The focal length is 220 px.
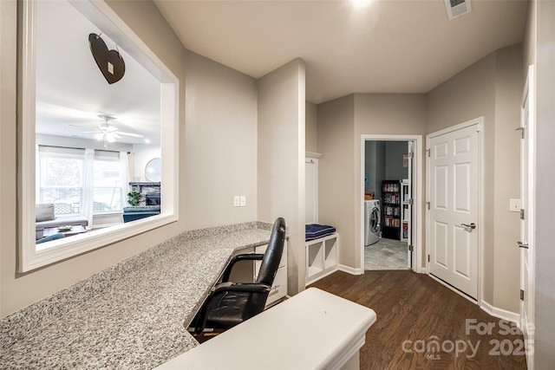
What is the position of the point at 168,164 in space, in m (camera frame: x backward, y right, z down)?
(-1.94, -0.96, -0.18)

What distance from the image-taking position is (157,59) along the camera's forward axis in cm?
165

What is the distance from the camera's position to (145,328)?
81 centimetres

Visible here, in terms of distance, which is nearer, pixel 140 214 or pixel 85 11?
pixel 85 11

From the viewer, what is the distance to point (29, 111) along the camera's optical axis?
780 mm

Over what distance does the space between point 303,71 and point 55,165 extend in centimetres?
665

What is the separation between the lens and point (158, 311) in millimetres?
937

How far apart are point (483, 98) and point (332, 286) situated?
2.73 metres

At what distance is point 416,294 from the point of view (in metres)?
2.59

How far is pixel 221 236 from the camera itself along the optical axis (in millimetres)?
2299

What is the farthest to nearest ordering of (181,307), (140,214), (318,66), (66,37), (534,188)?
(140,214) > (318,66) > (66,37) > (534,188) > (181,307)

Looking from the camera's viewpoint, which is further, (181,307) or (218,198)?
(218,198)

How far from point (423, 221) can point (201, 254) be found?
9.98 ft

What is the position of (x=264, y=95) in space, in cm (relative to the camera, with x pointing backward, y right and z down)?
(-271, -17, -110)

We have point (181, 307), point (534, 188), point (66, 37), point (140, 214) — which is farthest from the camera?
point (140, 214)

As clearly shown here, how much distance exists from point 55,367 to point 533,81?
2521 millimetres

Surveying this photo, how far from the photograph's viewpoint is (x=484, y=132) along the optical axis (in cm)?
232

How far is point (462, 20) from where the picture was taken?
5.91ft

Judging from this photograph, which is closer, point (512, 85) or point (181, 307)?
point (181, 307)

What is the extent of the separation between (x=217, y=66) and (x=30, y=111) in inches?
77.8

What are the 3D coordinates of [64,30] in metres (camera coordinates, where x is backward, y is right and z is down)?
(-1.80, -1.75, -1.27)

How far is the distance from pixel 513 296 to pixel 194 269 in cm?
292

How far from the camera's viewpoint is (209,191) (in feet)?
7.72
